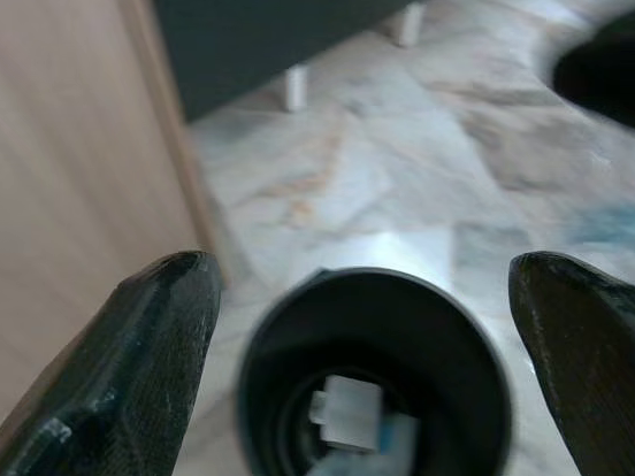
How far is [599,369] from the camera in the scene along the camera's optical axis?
0.232 ft

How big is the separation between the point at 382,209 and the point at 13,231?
2.183 ft

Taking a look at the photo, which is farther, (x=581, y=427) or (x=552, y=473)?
(x=552, y=473)

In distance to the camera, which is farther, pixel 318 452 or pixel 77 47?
pixel 318 452

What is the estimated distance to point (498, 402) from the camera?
1.635 feet

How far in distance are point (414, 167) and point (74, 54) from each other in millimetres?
764

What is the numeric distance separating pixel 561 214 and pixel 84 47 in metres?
0.933

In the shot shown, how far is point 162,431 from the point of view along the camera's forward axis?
0.071 m

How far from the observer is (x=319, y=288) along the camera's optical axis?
562 mm

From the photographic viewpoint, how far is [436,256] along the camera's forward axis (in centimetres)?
91.0

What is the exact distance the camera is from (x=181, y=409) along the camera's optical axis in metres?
0.080

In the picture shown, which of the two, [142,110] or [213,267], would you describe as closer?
[213,267]

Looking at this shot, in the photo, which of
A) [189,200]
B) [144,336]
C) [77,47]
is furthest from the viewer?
[189,200]

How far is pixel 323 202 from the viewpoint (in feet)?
3.165

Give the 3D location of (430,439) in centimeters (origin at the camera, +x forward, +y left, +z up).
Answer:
(66.9, -16.4, -29.2)

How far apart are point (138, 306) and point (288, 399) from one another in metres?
0.691

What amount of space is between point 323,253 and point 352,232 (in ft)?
0.245

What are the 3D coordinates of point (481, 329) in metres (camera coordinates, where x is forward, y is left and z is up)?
(0.535, -0.190, -0.106)

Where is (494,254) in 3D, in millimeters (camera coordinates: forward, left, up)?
(918, -351, -33)

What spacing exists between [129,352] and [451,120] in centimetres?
114.3

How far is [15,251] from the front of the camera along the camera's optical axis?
47.4 cm

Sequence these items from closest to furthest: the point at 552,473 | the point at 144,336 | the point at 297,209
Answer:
the point at 144,336 → the point at 552,473 → the point at 297,209

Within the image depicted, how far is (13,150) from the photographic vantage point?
1.318ft
